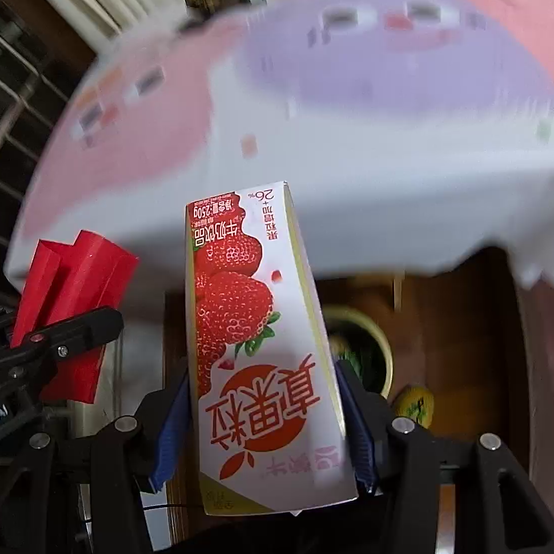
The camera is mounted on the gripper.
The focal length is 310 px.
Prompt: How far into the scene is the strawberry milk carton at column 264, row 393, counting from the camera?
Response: It's roughly 0.097 m from the lens.

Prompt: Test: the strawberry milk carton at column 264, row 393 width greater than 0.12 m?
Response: no

